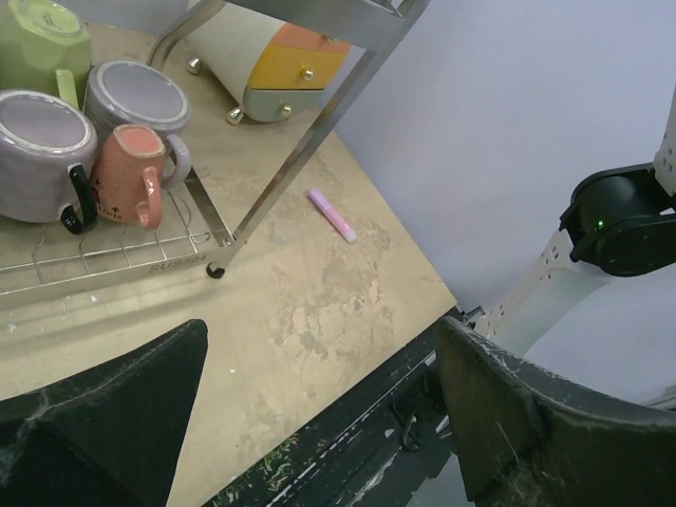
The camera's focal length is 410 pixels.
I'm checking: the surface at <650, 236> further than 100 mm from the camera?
yes

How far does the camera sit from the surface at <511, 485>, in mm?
84 mm

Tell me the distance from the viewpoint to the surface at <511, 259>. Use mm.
807 mm

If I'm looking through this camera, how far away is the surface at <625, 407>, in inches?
2.7 in

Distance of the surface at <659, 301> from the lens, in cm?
67.5 cm

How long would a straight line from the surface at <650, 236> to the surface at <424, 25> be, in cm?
64.2 cm

